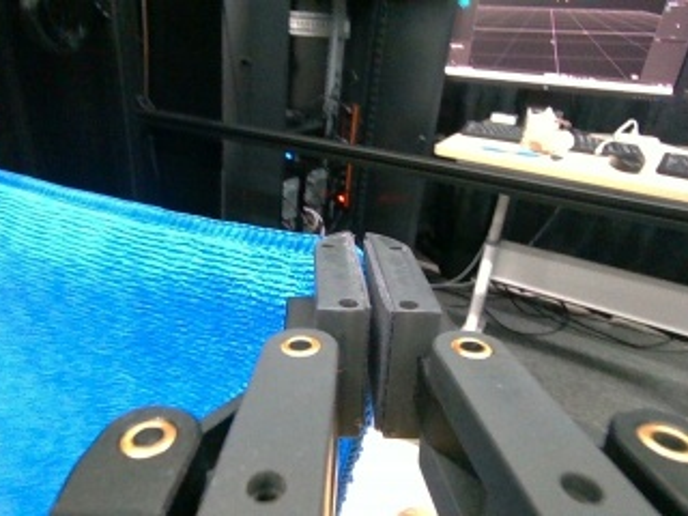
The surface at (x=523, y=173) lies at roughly 97 centimetres from the camera.
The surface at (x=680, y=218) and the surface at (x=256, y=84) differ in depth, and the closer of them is the surface at (x=680, y=218).
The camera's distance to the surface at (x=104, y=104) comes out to 135 centimetres.
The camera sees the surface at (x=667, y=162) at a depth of 107 centimetres.
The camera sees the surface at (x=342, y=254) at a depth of 10 centimetres.
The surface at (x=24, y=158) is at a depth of 121 centimetres.
